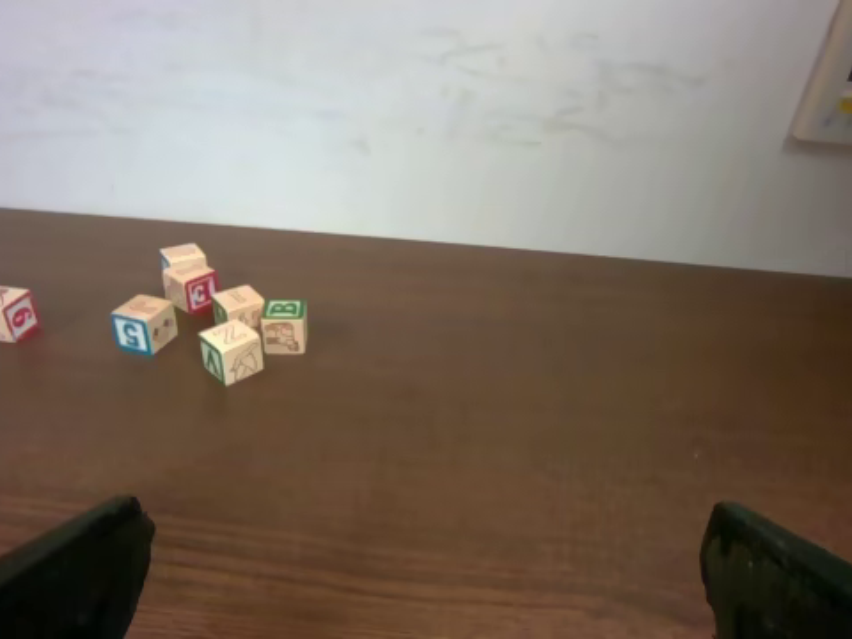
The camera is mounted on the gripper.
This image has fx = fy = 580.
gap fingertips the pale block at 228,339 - 32 centimetres.
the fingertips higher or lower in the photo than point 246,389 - Lower.
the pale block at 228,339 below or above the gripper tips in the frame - Above.
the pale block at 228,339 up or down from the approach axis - Down.
